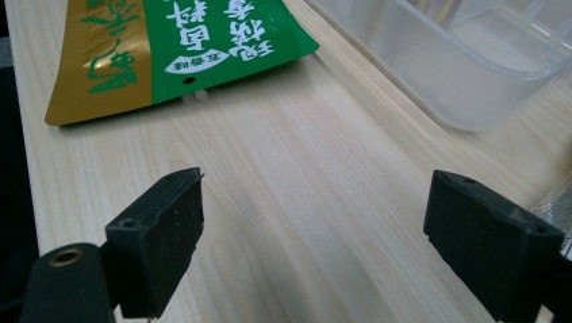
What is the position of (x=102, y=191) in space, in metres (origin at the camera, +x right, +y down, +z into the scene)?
(-0.094, 0.015, 0.150)

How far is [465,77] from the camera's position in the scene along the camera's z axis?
5.45 inches

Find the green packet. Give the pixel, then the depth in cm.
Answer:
(202, 41), 19.3 cm

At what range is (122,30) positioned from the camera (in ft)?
0.663

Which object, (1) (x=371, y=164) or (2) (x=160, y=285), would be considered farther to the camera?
(1) (x=371, y=164)

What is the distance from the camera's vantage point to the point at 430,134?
0.564 ft

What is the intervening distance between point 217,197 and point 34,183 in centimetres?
9.6

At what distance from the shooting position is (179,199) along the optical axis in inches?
3.03

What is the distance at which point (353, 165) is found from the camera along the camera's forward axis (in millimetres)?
160

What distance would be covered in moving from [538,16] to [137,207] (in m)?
0.295

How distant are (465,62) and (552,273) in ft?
0.335

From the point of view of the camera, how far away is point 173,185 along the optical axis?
0.267 ft

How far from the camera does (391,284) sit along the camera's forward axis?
12.9 centimetres

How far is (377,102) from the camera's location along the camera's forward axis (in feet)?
0.604

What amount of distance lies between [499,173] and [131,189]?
19.6 centimetres

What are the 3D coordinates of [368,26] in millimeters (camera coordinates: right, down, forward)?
(51, -84, 183)

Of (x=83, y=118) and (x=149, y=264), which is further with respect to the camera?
(x=83, y=118)

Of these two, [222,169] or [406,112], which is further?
[406,112]
